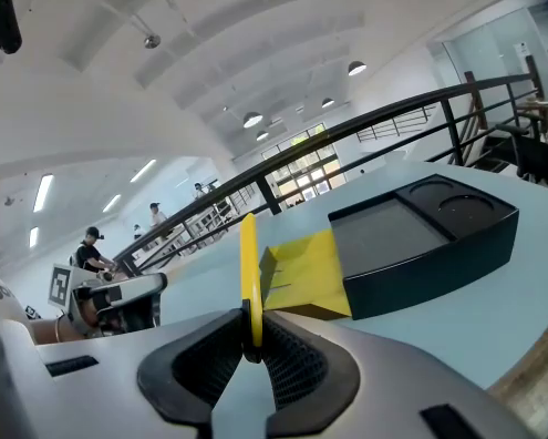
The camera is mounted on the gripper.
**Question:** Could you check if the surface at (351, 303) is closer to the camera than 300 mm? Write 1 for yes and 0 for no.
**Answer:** 1

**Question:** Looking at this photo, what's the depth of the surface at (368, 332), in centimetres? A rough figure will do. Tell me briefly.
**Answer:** The range from the camera to the surface at (368, 332) is 17 cm.

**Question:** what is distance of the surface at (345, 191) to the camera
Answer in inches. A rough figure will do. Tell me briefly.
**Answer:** From the lens, the surface at (345, 191) is about 29 in away.

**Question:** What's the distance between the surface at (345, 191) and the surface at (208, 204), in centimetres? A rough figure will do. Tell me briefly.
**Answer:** The distance separating the surface at (345, 191) and the surface at (208, 204) is roughly 76 cm.

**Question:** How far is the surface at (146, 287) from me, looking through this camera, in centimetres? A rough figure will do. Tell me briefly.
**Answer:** From the lens, the surface at (146, 287) is about 15 cm away.

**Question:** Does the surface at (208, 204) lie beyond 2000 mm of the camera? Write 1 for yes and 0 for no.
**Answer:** 0

